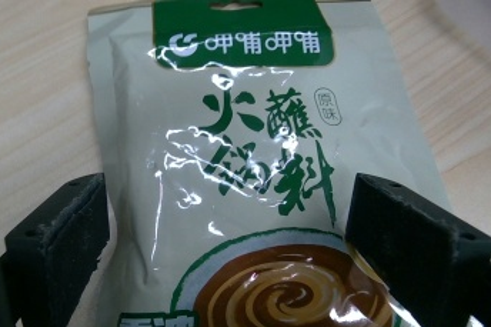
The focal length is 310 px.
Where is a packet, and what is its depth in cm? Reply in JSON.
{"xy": [253, 107], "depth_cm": 11.5}
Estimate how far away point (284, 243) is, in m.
0.097
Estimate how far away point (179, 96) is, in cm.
11.8
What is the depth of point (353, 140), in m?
0.115
